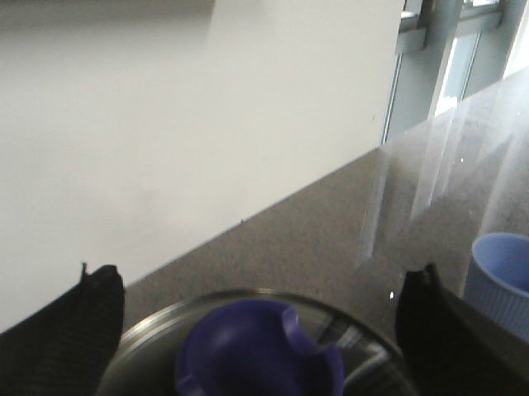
Input: Is the pale blue ribbed cup on the gripper's right or left side?
Output: right
Input: what's the forward distance to the pale blue ribbed cup from the fingertips along the tool axis
Output: 18.7 cm
